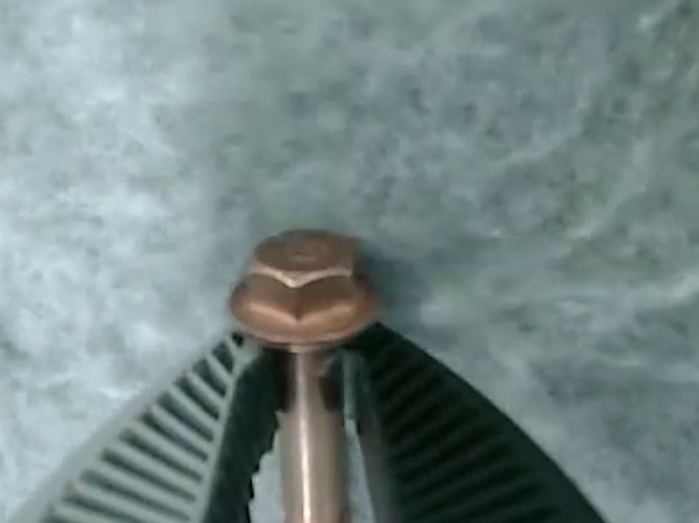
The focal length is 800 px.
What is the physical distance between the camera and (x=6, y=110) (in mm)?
109

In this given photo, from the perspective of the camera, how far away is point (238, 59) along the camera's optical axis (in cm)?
10.9

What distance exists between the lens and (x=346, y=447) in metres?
0.123

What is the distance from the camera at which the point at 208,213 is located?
117 millimetres

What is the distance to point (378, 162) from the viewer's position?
0.373 ft

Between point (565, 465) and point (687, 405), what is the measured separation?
2.2cm

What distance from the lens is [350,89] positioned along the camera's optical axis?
11.0 centimetres

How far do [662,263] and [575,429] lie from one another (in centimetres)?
3.1

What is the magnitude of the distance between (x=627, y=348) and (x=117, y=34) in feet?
0.285

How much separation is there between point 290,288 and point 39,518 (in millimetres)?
40

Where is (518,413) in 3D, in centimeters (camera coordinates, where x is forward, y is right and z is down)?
(12.8, 2.7, 2.4)

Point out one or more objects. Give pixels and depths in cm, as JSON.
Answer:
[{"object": "bolt", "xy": [313, 465], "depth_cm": 12.0}]

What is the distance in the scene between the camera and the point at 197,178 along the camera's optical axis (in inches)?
4.54

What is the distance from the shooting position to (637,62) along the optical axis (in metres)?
0.107

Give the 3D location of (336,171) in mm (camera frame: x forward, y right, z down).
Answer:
(114, -2, -13)
